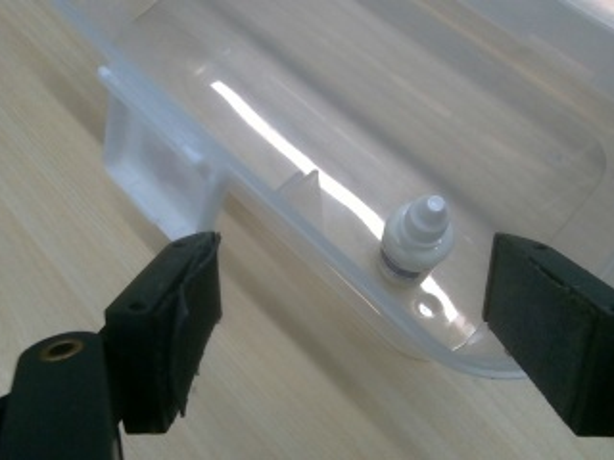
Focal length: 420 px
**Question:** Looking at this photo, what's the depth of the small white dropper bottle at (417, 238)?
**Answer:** approx. 17.0 centimeters

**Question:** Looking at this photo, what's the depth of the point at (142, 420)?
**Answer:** approx. 7.1 centimeters

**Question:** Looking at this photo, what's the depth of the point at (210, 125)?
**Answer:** approx. 26.9 centimeters

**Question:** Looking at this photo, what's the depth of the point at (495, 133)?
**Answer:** approx. 25.5 centimeters

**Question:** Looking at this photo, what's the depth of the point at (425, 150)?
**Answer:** approx. 25.4 centimeters

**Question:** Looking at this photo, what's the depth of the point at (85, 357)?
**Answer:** approx. 6.3 centimeters

